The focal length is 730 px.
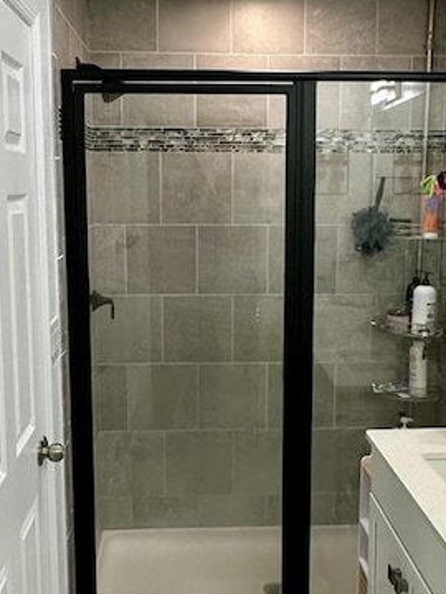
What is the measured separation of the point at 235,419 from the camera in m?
2.92

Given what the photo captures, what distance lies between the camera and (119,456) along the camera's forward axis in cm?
283

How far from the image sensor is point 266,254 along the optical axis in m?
2.76

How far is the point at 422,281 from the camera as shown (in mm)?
2761

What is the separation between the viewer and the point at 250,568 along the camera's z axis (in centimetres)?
284

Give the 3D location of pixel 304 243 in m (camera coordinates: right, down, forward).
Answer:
(0.28, -0.19, 2.52)

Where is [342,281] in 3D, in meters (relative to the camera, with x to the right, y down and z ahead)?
(0.44, -0.06, 2.67)

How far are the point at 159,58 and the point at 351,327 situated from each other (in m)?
1.34

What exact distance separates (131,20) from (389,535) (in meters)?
2.18

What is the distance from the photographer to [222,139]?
8.73ft

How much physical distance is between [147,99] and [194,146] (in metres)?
0.23

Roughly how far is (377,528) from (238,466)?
88cm

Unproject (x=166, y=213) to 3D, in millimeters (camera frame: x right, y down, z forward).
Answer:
(-214, -317, 2758)

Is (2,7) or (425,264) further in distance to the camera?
(425,264)

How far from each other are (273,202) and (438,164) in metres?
0.64

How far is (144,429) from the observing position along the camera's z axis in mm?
2931

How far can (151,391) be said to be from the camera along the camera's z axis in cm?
292

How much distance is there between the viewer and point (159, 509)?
9.71 ft

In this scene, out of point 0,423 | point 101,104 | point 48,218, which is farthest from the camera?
point 101,104

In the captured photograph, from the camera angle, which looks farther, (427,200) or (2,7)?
(427,200)

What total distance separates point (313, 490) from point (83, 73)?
1.68 meters

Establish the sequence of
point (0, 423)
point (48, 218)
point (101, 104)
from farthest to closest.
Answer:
point (101, 104) → point (48, 218) → point (0, 423)

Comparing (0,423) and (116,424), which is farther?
(116,424)
